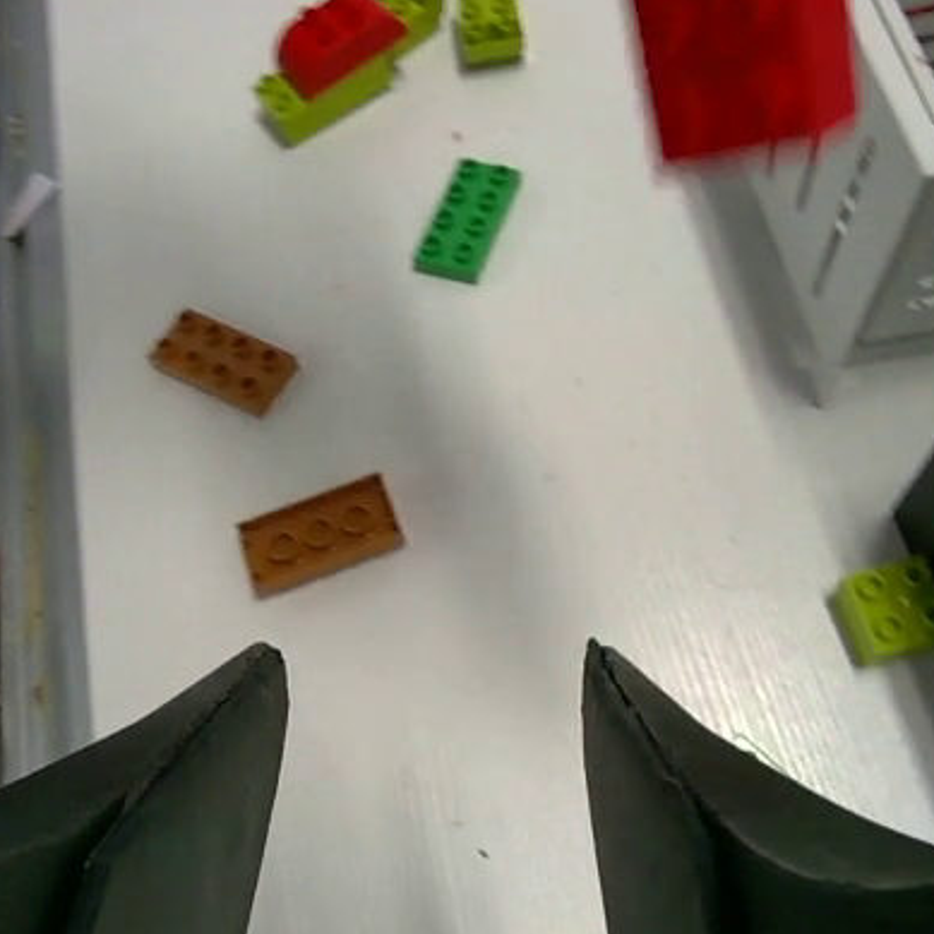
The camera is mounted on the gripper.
Between saying the red lego @ [740, 58] is on the photo's right and saying it is on the photo's left, which is the mistake, the first or the second? the second
Which side border of the image, left or right, has less space between it and the red lego @ [740, 58]? right
